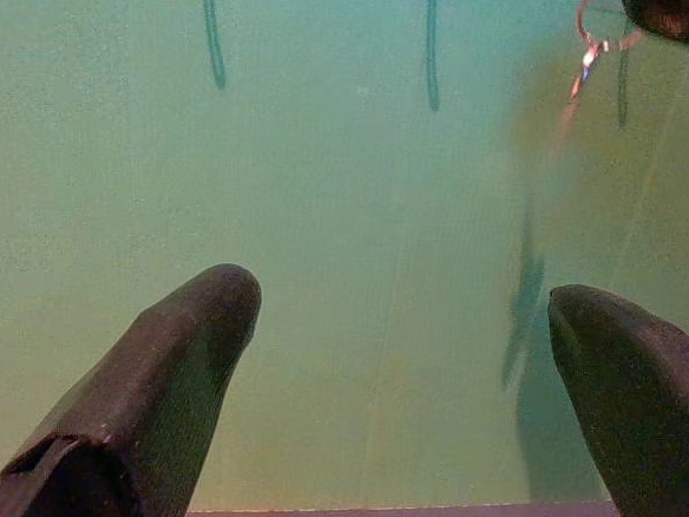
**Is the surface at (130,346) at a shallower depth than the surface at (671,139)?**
yes

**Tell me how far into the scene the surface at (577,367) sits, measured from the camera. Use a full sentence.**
The distance between the lens and the surface at (577,367) is 89 millimeters.

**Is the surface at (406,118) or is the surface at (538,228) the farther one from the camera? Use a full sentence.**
Of the surface at (406,118) and the surface at (538,228), the one with the larger depth is the surface at (538,228).

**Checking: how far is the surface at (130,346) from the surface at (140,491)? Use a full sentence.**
The distance from the surface at (130,346) to the surface at (140,491) is 19 millimeters.

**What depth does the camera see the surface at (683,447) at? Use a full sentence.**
The surface at (683,447) sits 62 millimeters from the camera.

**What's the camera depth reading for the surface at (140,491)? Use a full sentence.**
From where the picture was taken, the surface at (140,491) is about 62 millimeters away.

